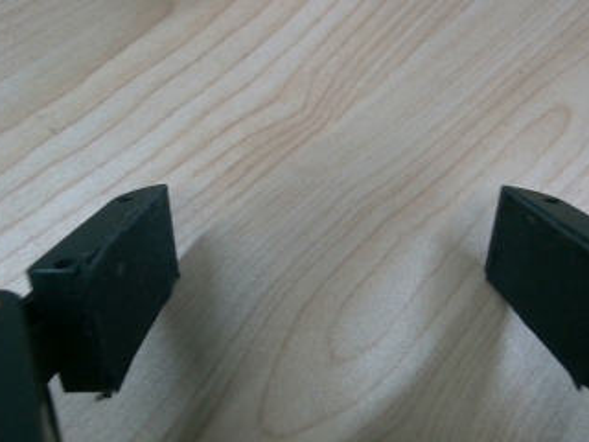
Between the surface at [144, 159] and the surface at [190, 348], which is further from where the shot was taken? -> surface at [144, 159]
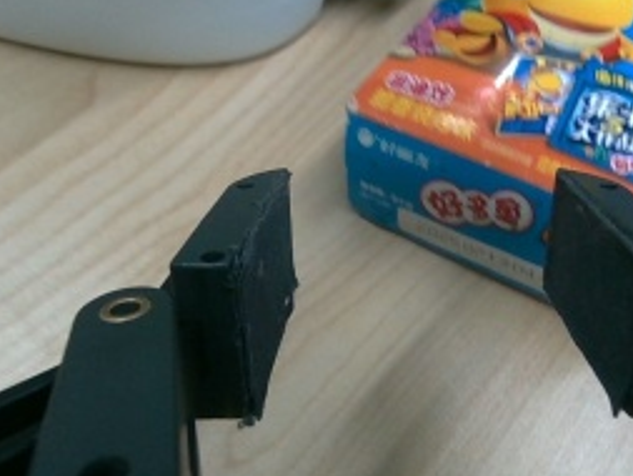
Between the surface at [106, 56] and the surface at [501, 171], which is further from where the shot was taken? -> surface at [106, 56]
